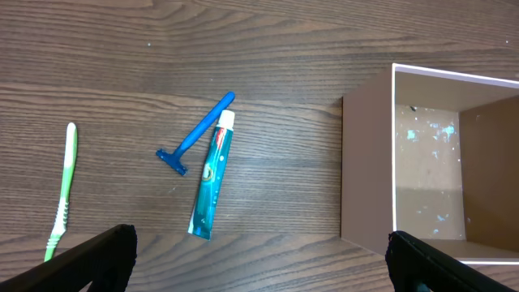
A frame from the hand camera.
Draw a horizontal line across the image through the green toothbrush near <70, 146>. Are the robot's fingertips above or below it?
The robot's fingertips appear below the green toothbrush near <70, 146> in the image.
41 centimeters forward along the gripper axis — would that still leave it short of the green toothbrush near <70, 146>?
No.
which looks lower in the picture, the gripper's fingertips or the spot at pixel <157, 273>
The spot at pixel <157, 273> is lower in the picture.
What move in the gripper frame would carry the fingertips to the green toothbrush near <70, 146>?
Go 20.6 centimeters left, 5.2 centimeters down and 18.3 centimeters forward.
